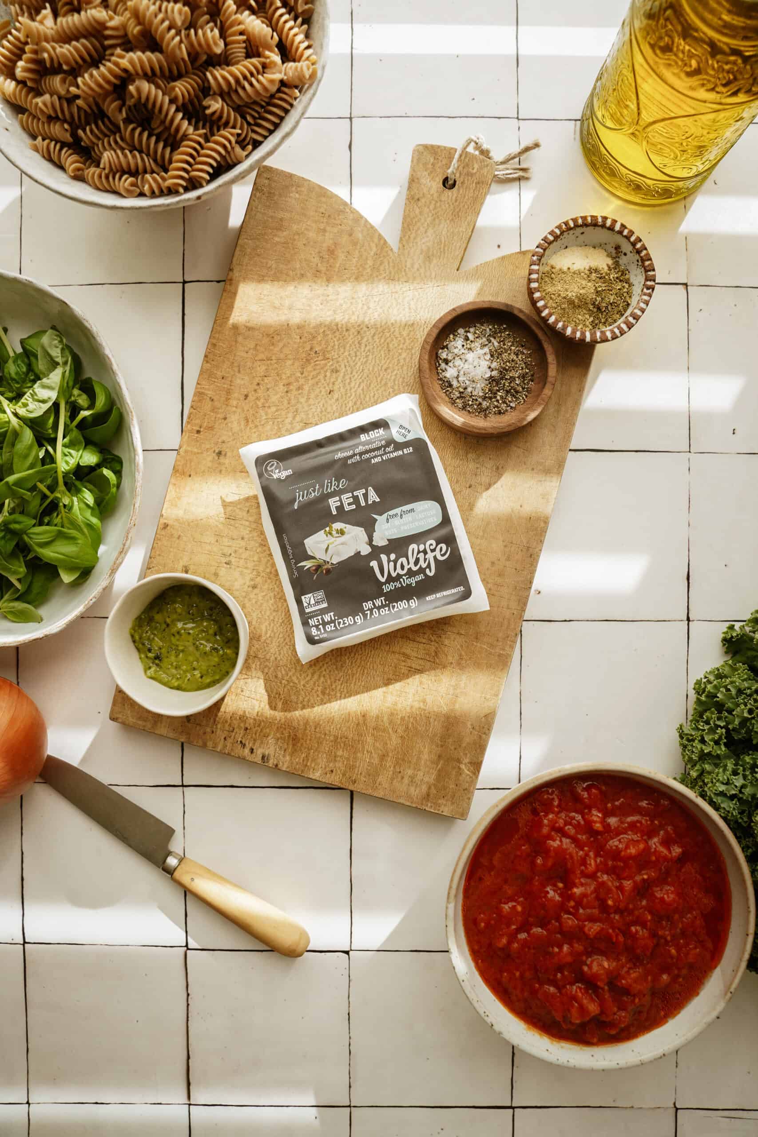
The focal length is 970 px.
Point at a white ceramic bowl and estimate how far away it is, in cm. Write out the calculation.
Position in the image: (131, 658)
Edge pixels: (143, 580), (183, 714)
Apparent size = √((183 - 143)² + (714 - 580)²) = 140 px
Real size ≈ 8.1 cm
Depth = focal length · real size / apparent size = 970 · 8.1 / 140 = 56.1 cm
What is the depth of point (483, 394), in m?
0.576
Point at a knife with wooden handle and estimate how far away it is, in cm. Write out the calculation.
Position in the image: (174, 863)
Edge pixels: (45, 763), (301, 952)
Apparent size = √((301 - 45)² + (952 - 763)²) = 318 px
Real size ≈ 19.3 cm
Depth = focal length · real size / apparent size = 970 · 19.3 / 318 = 58.9 cm
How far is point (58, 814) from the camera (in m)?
0.608
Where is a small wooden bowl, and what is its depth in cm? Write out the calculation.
Position in the image: (521, 333)
Edge pixels: (429, 404), (543, 331)
Apparent size = √((543 - 429)² + (404 - 331)²) = 135 px
Real size ≈ 8.0 cm
Depth = focal length · real size / apparent size = 970 · 8.0 / 135 = 57.5 cm
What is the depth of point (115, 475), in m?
0.574
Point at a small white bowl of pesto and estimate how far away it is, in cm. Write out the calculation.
Position in the image: (176, 642)
Edge pixels: (121, 687), (233, 598)
Apparent size = √((233 - 121)² + (687 - 598)²) = 143 px
Real size ≈ 8.4 cm
Depth = focal length · real size / apparent size = 970 · 8.4 / 143 = 57.0 cm
